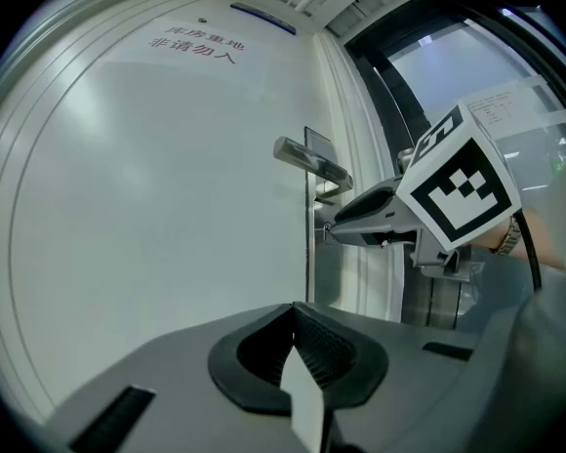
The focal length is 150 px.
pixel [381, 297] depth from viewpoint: 24 centimeters
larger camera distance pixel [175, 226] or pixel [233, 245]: Pixel [233, 245]
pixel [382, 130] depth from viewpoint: 45 centimeters
